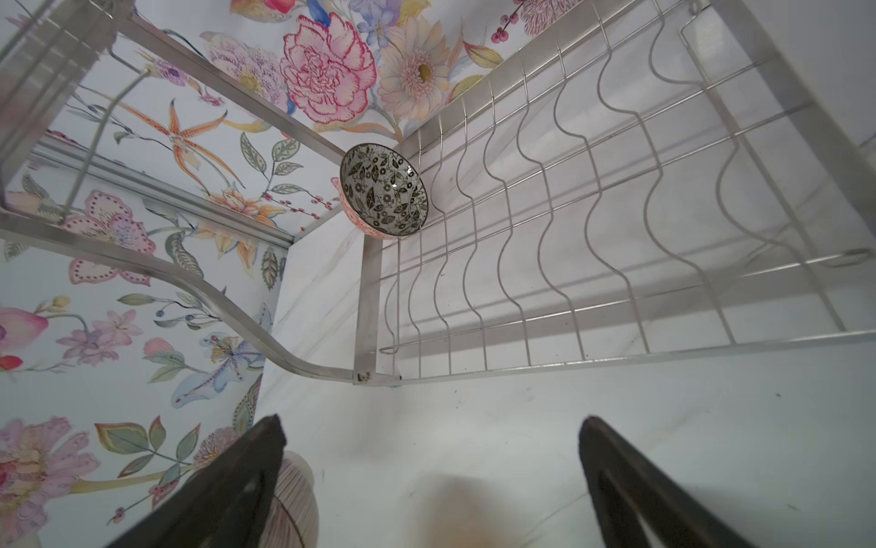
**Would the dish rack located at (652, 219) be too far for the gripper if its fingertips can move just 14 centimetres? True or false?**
true

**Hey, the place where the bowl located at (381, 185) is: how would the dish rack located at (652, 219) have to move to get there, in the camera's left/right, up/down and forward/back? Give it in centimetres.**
23.3 centimetres left, 6.6 centimetres up, 17.5 centimetres forward

